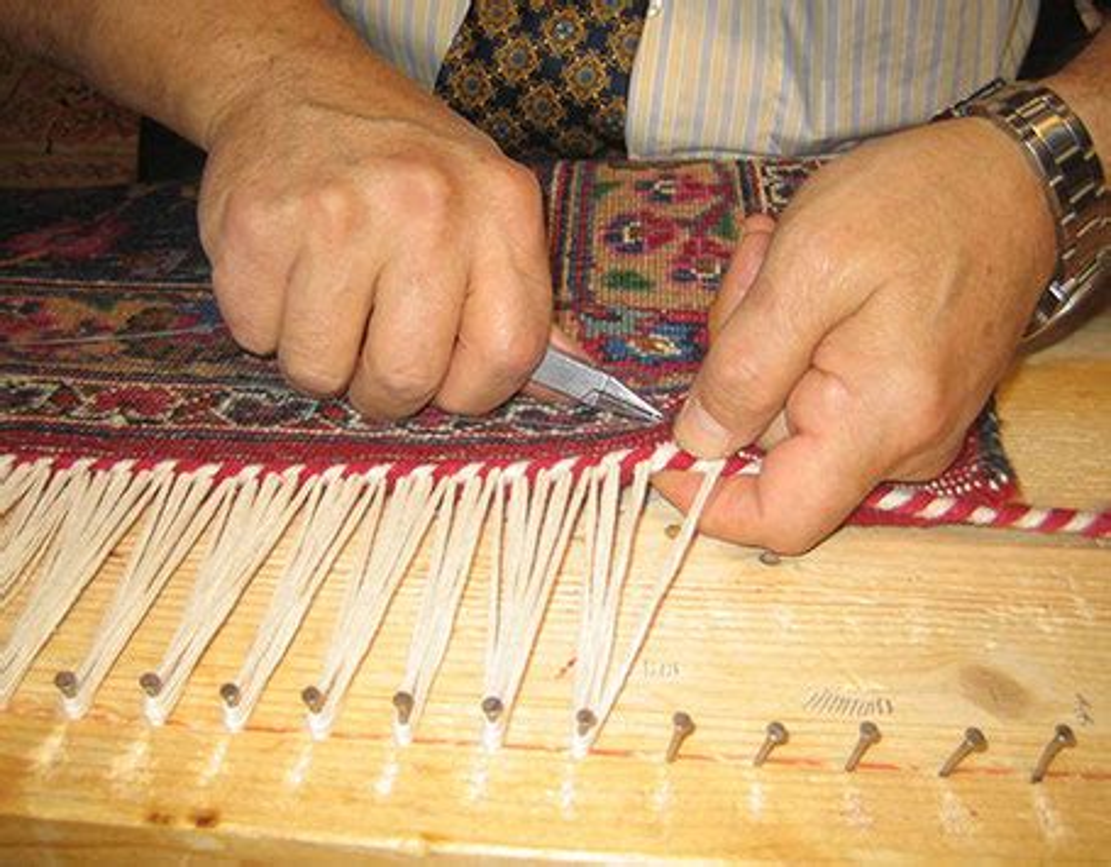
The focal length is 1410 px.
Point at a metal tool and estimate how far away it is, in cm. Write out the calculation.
Position in the image: (592, 387)
Edges: (540, 362), (662, 418)
Span in the image = sqrt((662 - 540)^2 + (418 - 362)^2) = 134 px
Real span: about 4.0 cm
Depth = focal length * real span / span in the image = 1410 * 4.0 / 134 = 42.1 cm
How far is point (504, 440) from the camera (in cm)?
42.5
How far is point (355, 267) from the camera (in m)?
0.369
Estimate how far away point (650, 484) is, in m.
0.413
